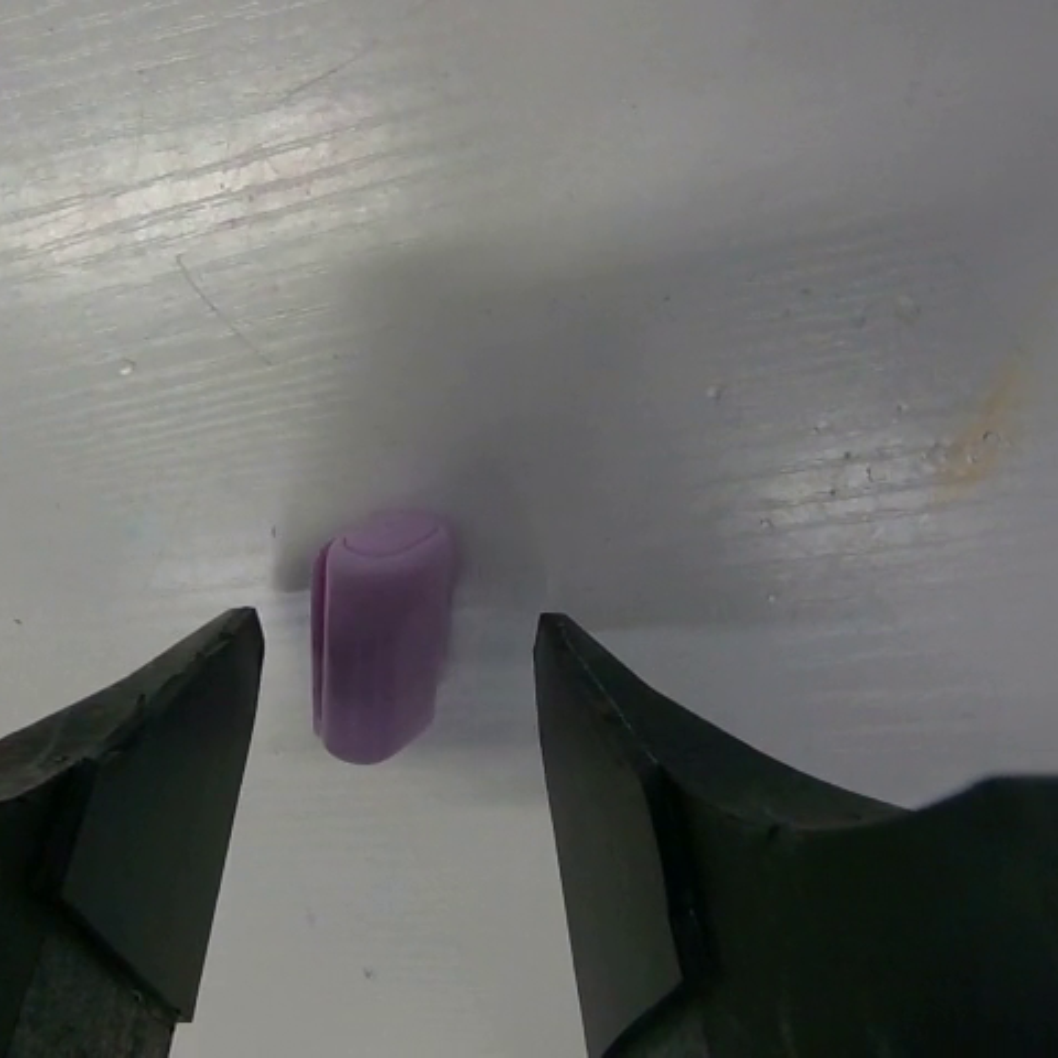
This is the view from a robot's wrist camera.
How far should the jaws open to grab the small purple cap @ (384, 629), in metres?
Around 0.024 m, I'd say.

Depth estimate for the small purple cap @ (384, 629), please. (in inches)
It's 5.7 in away.

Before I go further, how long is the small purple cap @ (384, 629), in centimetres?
It measures roughly 4.6 cm.

